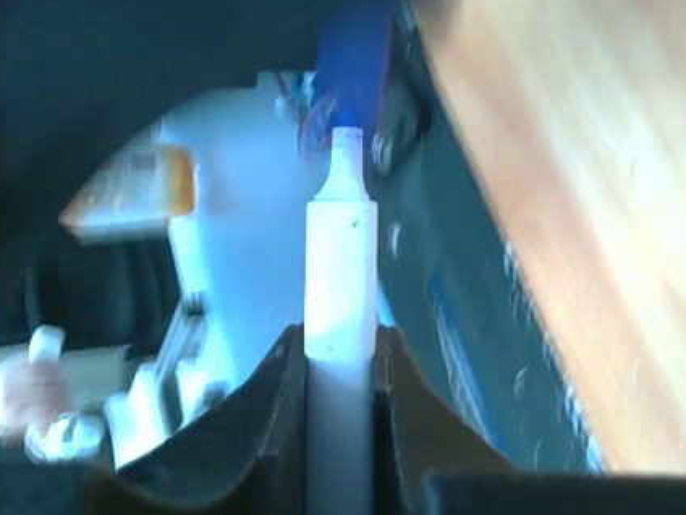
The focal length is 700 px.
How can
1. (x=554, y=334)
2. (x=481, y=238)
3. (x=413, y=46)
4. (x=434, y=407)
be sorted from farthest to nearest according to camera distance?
1. (x=413, y=46)
2. (x=481, y=238)
3. (x=554, y=334)
4. (x=434, y=407)

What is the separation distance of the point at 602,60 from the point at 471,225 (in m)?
0.111

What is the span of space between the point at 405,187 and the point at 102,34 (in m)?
0.291

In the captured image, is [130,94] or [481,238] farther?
[481,238]

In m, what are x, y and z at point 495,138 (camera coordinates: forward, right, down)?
(0.323, 0.072, -0.056)

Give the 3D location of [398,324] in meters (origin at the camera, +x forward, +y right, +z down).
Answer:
(0.419, 0.034, 0.040)

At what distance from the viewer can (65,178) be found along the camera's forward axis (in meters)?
0.140

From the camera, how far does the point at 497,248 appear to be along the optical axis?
333 millimetres

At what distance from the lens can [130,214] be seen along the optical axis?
0.733 meters

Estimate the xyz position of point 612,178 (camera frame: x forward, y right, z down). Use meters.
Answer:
(0.264, 0.105, -0.030)

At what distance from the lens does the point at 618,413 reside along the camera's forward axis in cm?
27.7

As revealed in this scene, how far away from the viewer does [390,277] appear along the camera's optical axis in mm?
420

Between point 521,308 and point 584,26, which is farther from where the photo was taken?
point 521,308

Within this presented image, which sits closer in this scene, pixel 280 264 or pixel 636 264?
pixel 636 264

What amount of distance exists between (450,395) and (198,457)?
31.1 centimetres

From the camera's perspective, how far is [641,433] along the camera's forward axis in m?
0.267

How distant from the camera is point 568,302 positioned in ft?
0.967

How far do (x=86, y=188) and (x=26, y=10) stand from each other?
42 millimetres

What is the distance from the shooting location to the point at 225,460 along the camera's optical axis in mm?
78

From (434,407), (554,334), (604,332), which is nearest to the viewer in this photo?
(434,407)

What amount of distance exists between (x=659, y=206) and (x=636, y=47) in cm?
5.8

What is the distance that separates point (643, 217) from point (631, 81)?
0.165ft

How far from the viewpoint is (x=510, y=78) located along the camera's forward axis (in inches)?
12.16
